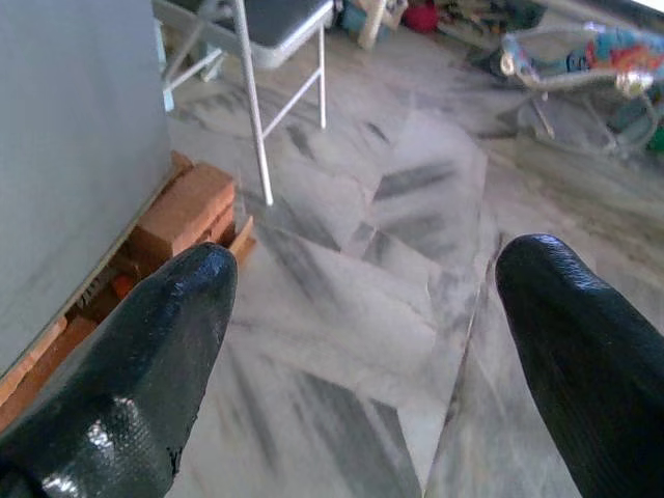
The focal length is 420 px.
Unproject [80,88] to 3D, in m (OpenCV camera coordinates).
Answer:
(-0.284, -0.178, 0.471)

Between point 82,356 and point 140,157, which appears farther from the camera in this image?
point 140,157

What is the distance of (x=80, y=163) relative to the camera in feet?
1.682

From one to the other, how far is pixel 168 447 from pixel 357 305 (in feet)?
2.968

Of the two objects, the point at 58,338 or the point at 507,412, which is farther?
the point at 507,412

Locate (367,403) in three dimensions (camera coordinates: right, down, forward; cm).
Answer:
(7.3, 31.3, 83.2)

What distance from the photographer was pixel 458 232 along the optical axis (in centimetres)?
118.2

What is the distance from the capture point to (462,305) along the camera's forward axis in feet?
3.374

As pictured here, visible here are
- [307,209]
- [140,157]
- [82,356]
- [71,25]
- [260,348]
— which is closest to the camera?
[82,356]

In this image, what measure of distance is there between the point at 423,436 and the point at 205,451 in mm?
410

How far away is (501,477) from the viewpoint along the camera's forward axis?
801 millimetres

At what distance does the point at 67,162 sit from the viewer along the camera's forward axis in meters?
0.489

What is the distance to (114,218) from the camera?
2.079 ft

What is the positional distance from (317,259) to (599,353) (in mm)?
951

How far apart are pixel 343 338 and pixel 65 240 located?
561mm

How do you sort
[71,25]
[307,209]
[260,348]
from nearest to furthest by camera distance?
[71,25] < [260,348] < [307,209]

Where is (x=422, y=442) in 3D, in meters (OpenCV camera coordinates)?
(0.178, 0.382, 0.809)

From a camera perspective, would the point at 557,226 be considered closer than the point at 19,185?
No

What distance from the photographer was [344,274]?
1.005 m

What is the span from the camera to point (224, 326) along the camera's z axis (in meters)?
0.095

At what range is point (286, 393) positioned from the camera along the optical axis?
809 mm

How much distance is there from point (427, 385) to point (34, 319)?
710mm
